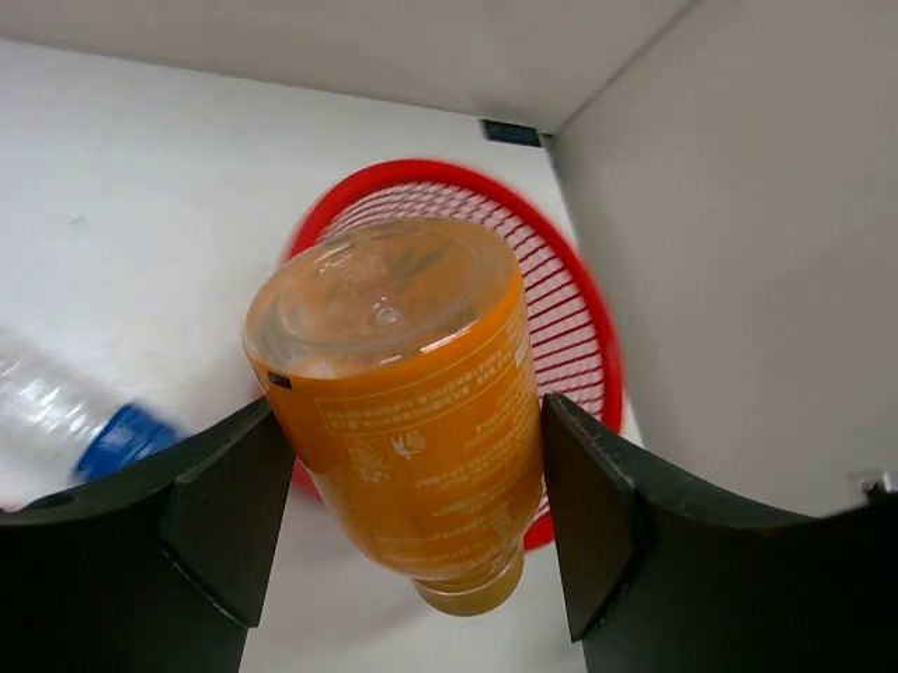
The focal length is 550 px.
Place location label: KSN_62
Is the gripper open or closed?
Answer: The gripper is closed around an object.
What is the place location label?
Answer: The place location label is KSN_62.
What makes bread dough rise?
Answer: Gas made by yeast
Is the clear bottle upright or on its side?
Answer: On its side
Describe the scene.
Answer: A black gripper holds an orange bottle with its cap pointing down, above a white surface. A round red basket sits behind it, and a clear bottle with a blue cap lies to the left. Plain pale walls meet at a corner in the background.
